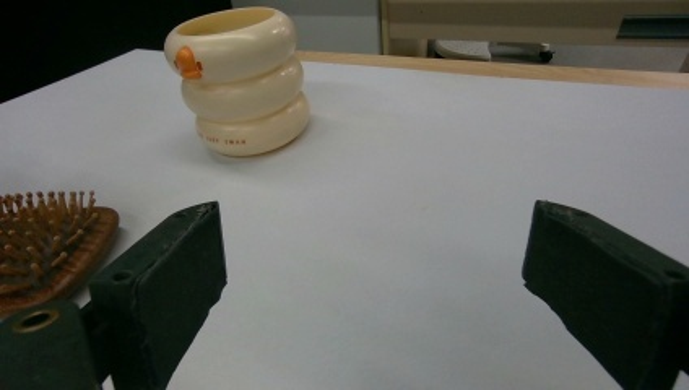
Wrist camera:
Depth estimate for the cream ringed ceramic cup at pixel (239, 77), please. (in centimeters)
I'd say 26 cm.
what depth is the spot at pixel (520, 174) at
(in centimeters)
24 cm.
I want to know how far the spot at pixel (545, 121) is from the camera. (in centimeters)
It's 29 cm away.
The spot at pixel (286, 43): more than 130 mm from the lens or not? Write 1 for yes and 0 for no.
1
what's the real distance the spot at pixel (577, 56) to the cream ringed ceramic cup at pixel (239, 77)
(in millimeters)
It's about 1931 mm.
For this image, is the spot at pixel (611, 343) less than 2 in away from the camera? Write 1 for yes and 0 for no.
0
